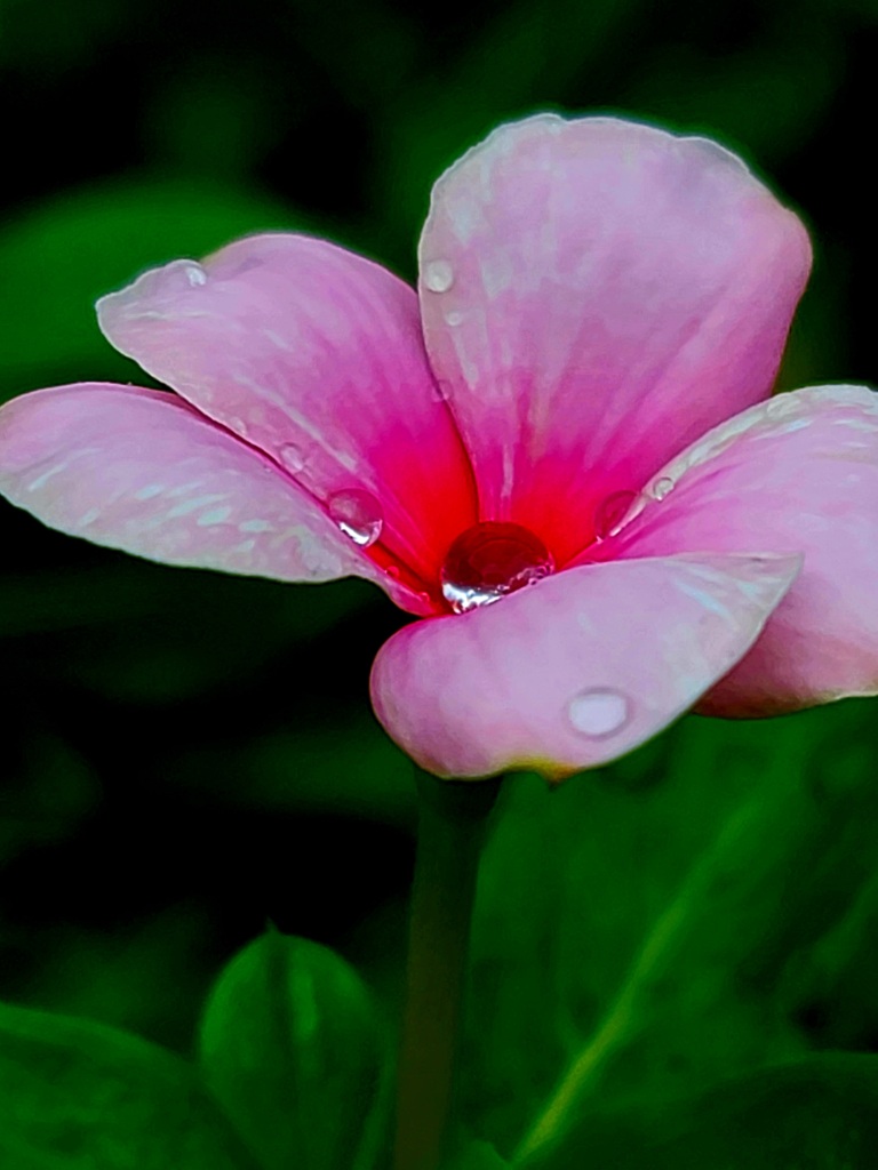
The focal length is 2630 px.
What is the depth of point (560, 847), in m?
0.161
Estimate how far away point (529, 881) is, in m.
0.159
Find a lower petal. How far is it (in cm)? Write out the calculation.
Location: (572, 664)
Opposite edges: (382, 723), (796, 573)
Size in the image = sqrt((796 - 382)^2 + (723 - 573)^2) = 440 px
Real size: about 1.8 cm
Distance = focal length * real size / size in the image = 2630 * 1.8 / 440 = 10.8 cm
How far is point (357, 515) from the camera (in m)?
0.122
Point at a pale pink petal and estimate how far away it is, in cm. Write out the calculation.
Location: (599, 307)
Opposite edges: (494, 519), (684, 139)
Size in the image = sqrt((684 - 494)^2 + (519 - 139)^2) = 425 px
Real size: about 2.1 cm
Distance = focal length * real size / size in the image = 2630 * 2.1 / 425 = 13.0 cm
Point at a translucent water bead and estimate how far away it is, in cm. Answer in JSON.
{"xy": [492, 565], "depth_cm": 12.1}
